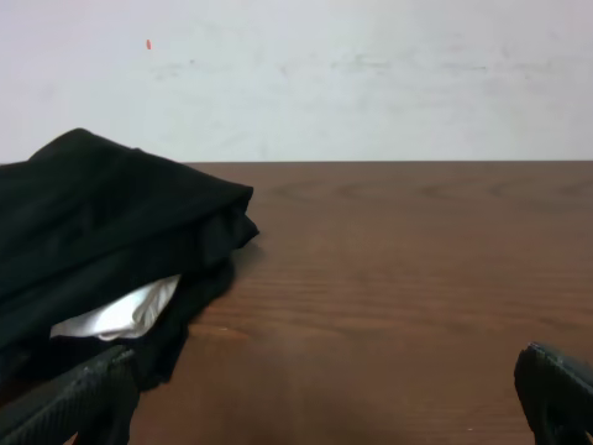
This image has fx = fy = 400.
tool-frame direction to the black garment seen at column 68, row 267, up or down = down
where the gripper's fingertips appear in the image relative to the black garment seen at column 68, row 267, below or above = below
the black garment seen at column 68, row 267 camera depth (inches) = 9
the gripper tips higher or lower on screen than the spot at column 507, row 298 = lower
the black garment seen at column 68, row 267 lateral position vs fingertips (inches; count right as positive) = -6
